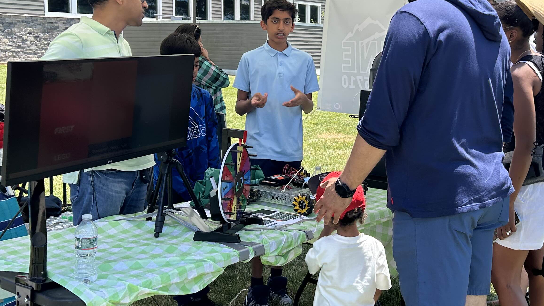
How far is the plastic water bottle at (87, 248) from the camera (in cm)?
243.0
